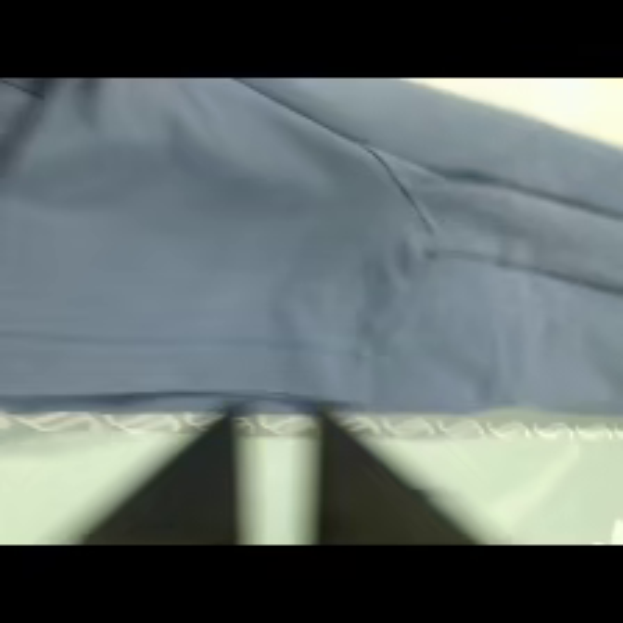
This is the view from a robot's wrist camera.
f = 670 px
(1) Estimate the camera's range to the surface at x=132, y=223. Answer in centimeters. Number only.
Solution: 28.1
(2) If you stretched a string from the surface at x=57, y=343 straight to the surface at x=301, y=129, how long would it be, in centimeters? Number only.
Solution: 14.8
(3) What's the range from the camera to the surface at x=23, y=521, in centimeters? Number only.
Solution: 26.2
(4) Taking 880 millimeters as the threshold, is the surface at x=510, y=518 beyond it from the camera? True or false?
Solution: false
